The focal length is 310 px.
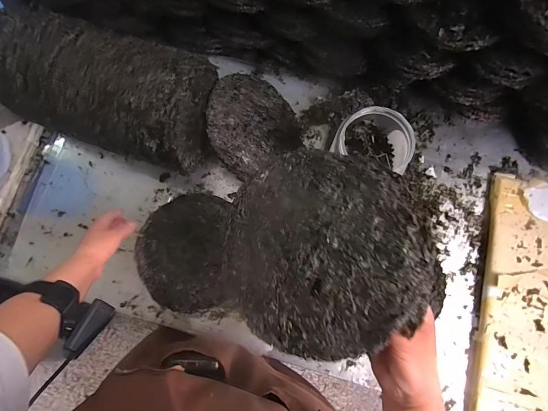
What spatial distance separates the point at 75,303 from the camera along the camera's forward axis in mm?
393

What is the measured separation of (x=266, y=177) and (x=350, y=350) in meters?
0.18

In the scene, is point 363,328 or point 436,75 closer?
point 363,328

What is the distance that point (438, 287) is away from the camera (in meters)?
0.59

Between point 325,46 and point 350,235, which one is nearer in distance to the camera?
point 350,235

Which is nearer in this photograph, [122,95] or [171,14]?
[122,95]

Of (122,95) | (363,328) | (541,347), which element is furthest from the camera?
(541,347)

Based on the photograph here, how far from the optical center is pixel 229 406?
28.1 cm

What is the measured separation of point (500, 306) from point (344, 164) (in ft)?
1.70

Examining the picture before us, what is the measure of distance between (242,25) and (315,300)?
0.56m

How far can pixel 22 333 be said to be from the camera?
0.34 m

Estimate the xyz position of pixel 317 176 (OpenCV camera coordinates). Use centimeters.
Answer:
(4.3, -2.9, 30.9)

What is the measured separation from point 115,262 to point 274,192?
17.55 inches

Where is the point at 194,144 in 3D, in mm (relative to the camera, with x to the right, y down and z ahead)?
(-142, -108, 557)

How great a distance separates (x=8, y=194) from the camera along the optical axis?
0.66 m

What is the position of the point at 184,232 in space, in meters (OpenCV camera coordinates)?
(-0.152, 0.046, 0.534)

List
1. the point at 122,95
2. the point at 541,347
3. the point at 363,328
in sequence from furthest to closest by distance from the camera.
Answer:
the point at 541,347, the point at 122,95, the point at 363,328

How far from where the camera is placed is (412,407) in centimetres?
28.1

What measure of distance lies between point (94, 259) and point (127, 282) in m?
0.19

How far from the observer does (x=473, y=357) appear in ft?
1.92

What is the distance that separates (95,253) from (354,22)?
553mm

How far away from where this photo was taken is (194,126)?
536mm

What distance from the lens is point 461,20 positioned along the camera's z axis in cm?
47.5
